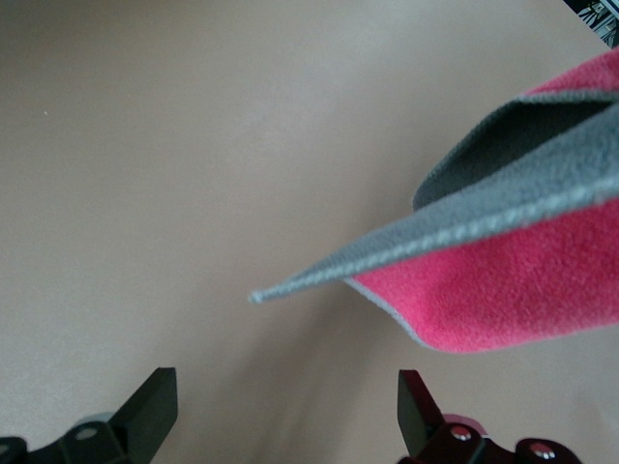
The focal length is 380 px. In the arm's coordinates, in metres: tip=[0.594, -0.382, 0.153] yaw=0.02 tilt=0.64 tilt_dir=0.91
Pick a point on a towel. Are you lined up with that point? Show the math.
Towel: at (522, 280)
Where the gripper would land if lowered vertically: (216, 385)
Offset right in the image ≈ 0.070 m
Offset up in the image ≈ 0.033 m
Image right, in the arm's axes = (cos(yaw), sin(yaw)) = (cos(0.02), sin(0.02)) = (1.000, 0.020)
Image up, in the arm's axes = (-sin(yaw), cos(yaw)) = (-0.020, 1.000)
Move = offset right × image right + offset up × image up = 0.070 × (1.000, 0.020) + 0.033 × (-0.020, 1.000) = (0.069, 0.034) m
Goal = tip + move = (0.594, -0.382) + (0.069, 0.034) = (0.663, -0.348) m
Length of the move = √(0.069² + 0.034²) = 0.077 m
Lined up (within 0.02 m)? 0.077 ≥ 0.02, so no
